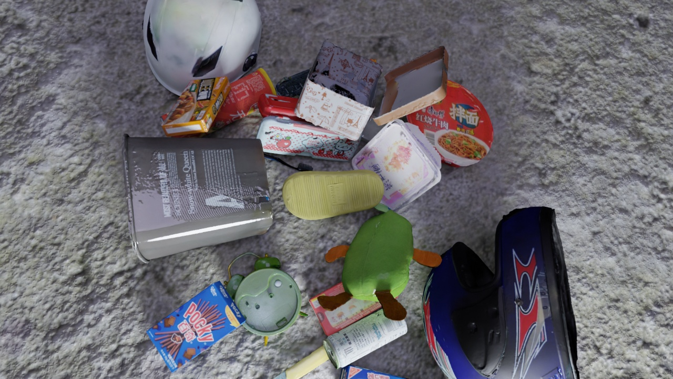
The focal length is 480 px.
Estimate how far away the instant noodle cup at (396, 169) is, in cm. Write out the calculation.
Endpoints: (376, 133), (424, 192)
Actual span ~ 14.3 cm
Span in pixels = sqrt((424 - 376)**2 + (192 - 133)**2) = 76 px
Depth = focal length * actual span / span in pixels = 480 * 14.3 / 76 = 90.3 cm
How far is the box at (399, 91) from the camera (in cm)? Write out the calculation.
Endpoints: (302, 89), (446, 94)
Actual span ~ 26.2 cm
Span in pixels = sqrt((446 - 302)**2 + (94 - 89)**2) = 144 px
Depth = focal length * actual span / span in pixels = 480 * 26.2 / 144 = 87.3 cm
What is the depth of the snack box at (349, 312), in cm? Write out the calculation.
Endpoints: (324, 333), (379, 303)
Actual span ~ 11.7 cm
Span in pixels = sqrt((379 - 324)**2 + (333 - 303)**2) = 63 px
Depth = focal length * actual span / span in pixels = 480 * 11.7 / 63 = 89.1 cm
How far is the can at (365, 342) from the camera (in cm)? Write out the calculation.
Endpoints: (329, 358), (404, 320)
Actual span ~ 15.0 cm
Span in pixels = sqrt((404 - 329)**2 + (358 - 320)**2) = 84 px
Depth = focal length * actual span / span in pixels = 480 * 15.0 / 84 = 85.7 cm
